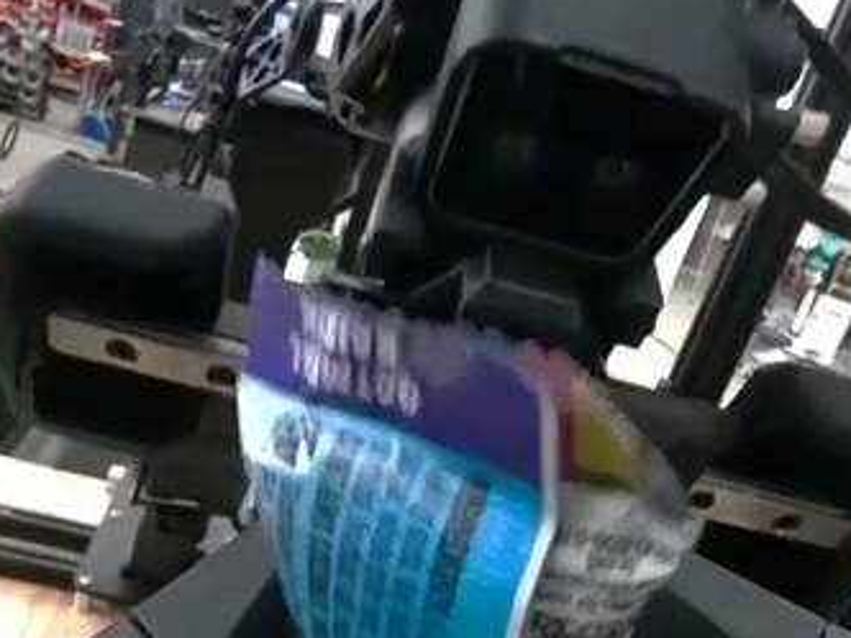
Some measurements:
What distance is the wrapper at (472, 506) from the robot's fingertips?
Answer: The fingertips are 4.8 centimetres from the wrapper at (472, 506).
